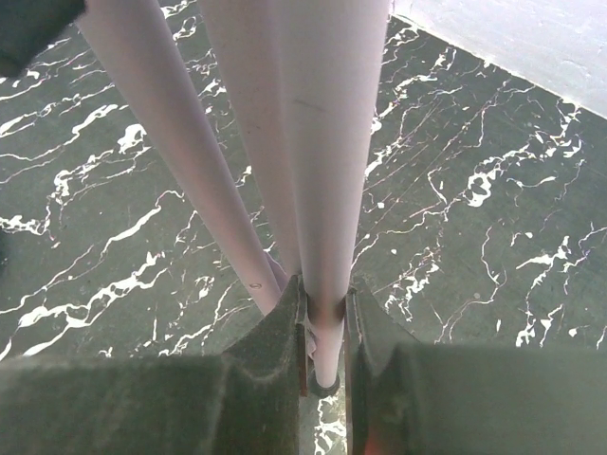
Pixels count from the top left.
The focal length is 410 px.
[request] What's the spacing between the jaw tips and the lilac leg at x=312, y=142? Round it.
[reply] 0.07 metres.
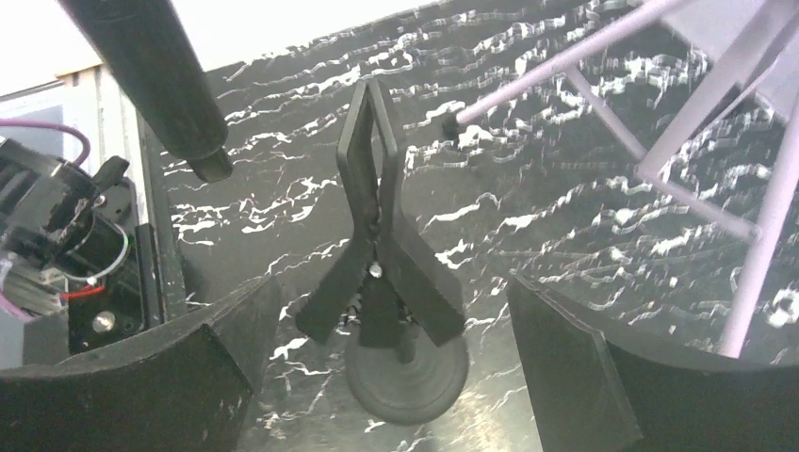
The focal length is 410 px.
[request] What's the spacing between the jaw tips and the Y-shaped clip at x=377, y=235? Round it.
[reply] 0.04 metres.
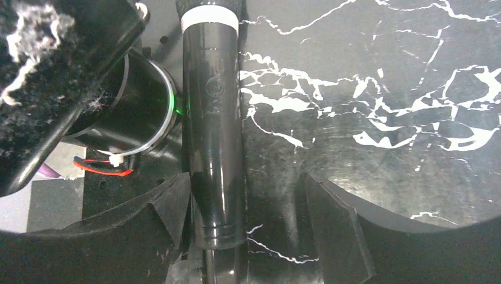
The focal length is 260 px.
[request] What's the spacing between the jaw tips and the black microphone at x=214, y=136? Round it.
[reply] 0.03 metres.
